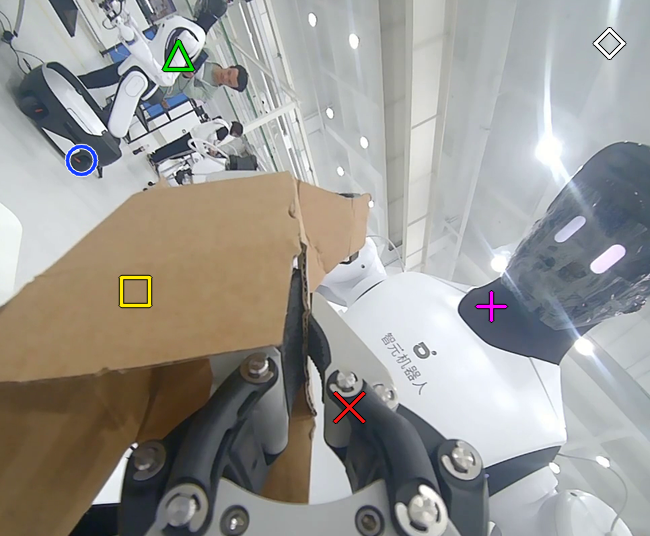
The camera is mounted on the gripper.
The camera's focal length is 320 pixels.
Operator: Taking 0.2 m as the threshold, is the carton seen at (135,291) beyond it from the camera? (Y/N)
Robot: N.
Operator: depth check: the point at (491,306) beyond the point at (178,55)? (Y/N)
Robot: N.
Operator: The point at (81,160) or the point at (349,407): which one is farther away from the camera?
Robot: point at (81,160)
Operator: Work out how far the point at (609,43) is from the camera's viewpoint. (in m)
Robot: 3.20
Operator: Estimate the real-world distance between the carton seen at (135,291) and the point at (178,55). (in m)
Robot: 2.64
